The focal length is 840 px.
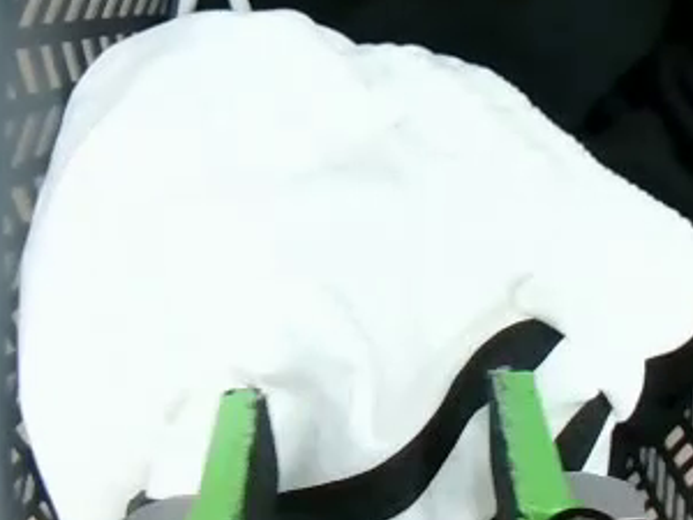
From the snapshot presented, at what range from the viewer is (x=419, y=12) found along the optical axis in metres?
0.214

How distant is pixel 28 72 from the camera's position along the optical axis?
19.8 centimetres

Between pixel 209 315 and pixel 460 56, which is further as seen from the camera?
pixel 460 56

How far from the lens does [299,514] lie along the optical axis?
0.144m

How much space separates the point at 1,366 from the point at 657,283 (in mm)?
164

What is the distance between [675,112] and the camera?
0.214 meters

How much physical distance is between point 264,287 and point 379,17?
95mm

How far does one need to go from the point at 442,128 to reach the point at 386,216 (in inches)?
0.95

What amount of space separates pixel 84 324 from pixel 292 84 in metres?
0.068

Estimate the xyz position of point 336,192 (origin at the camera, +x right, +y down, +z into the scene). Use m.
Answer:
(-0.002, -0.013, 0.163)

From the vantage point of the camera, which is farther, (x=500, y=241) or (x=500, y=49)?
(x=500, y=49)

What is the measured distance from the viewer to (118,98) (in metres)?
0.193

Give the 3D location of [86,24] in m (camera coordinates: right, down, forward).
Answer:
(-0.075, -0.066, 0.226)

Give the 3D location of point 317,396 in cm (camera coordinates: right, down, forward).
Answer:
(-0.5, 2.5, 15.1)

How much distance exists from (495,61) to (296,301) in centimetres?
9.5

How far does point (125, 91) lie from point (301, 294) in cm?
7.4

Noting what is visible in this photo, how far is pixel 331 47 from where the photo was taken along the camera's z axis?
180 mm

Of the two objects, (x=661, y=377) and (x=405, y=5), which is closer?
(x=405, y=5)

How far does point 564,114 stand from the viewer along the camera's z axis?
0.697ft

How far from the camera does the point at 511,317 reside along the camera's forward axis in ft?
0.521

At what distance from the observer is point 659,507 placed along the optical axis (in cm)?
28.3

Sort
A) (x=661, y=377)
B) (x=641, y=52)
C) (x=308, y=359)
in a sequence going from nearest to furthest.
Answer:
(x=308, y=359)
(x=641, y=52)
(x=661, y=377)

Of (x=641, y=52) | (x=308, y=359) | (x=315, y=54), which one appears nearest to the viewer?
(x=308, y=359)
